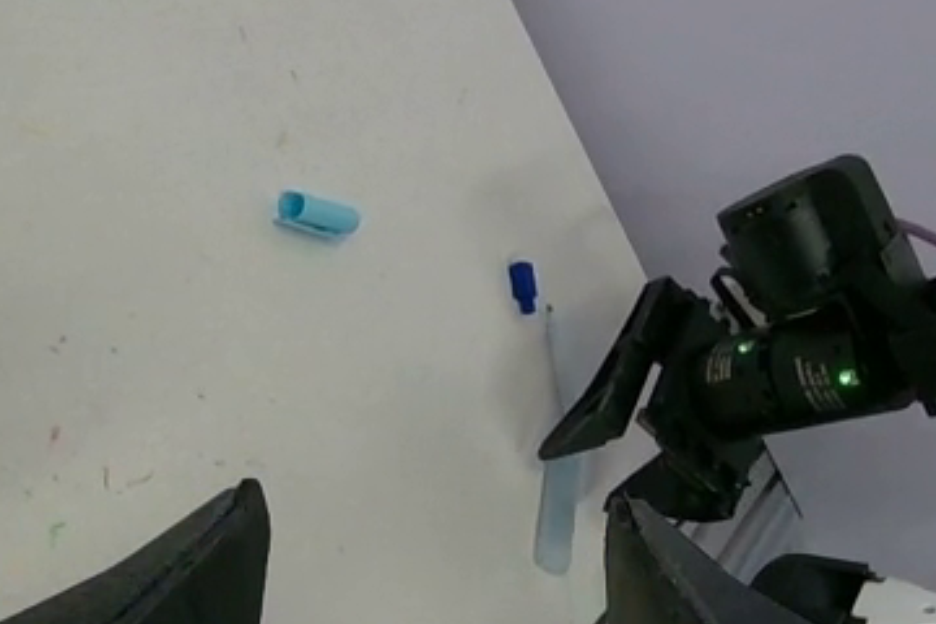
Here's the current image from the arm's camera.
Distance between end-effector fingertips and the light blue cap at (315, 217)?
15.9in

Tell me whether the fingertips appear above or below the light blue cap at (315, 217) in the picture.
below

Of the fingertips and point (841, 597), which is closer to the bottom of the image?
point (841, 597)

